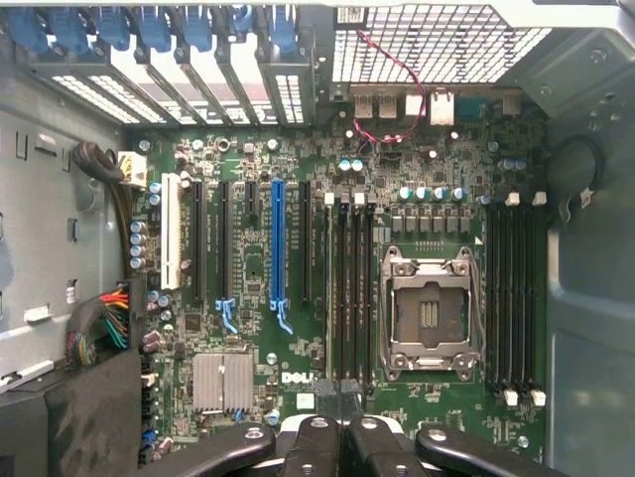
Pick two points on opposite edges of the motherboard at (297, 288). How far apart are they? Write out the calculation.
Physical size ≈ 31.1 cm
Edges: (148, 288), (544, 288)
Apparent size = 544 - 148 = 396 px
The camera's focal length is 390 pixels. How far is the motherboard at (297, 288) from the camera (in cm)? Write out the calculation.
Distance from the camera = focal length × physical size / apparent size = 390 × 31.1 / 396 = 30.6 cm
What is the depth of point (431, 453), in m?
0.084
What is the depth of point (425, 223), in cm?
30.0
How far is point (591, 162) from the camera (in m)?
0.254
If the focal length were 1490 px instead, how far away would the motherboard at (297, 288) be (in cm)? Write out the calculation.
Distance from the camera = focal length × physical size / apparent size = 1490 × 31.1 / 396 = 117.0 cm
